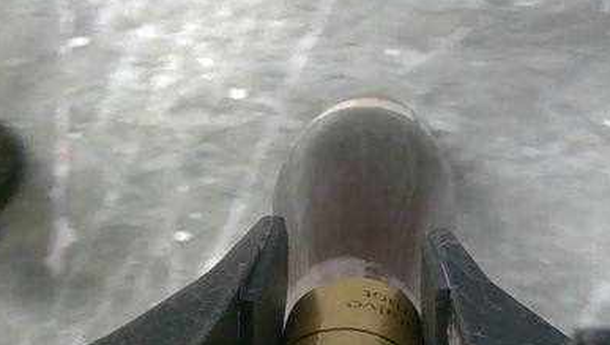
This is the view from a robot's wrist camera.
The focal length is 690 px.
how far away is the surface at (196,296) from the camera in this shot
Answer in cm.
10.4 cm
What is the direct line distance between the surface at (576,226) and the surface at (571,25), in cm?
11.6 cm
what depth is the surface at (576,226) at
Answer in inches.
14.9 in
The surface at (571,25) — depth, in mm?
380 mm
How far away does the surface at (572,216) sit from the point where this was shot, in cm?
37.9 cm
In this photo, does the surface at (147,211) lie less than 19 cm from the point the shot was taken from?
no
